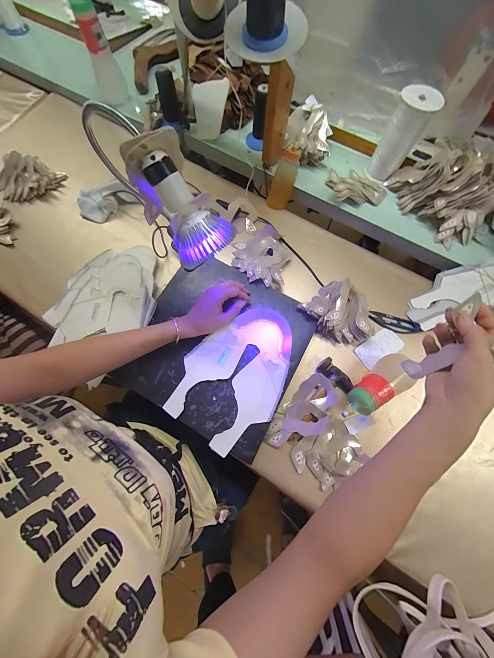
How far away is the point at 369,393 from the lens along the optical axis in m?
0.40

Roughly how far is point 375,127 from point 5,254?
2.999 feet

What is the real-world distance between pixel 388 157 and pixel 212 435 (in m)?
0.70

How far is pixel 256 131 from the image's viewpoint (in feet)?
1.97

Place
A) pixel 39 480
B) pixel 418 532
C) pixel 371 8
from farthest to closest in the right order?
pixel 371 8
pixel 418 532
pixel 39 480

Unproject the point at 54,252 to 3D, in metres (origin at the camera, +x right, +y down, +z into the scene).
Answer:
(-0.432, -0.172, 0.545)

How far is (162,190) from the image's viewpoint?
29.3 cm

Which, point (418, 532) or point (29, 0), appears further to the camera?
point (29, 0)

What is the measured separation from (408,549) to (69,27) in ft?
5.04

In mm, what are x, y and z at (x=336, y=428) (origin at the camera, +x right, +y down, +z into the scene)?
(161, 179, 437)

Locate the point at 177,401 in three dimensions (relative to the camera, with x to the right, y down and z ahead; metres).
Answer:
(-0.121, 0.125, 0.421)

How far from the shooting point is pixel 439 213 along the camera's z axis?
1.699 feet

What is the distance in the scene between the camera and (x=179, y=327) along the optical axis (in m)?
0.43

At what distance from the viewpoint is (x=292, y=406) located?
0.45 m

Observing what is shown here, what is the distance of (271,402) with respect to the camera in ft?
1.39

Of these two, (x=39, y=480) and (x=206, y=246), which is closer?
(x=39, y=480)

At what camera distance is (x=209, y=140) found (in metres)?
0.62

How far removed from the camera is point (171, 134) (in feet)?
0.87

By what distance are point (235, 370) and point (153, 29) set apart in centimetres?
109.6

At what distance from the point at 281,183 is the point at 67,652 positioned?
69.3 cm

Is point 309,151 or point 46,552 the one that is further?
point 309,151

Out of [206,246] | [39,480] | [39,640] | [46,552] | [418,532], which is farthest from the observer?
[418,532]

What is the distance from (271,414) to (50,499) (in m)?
0.30
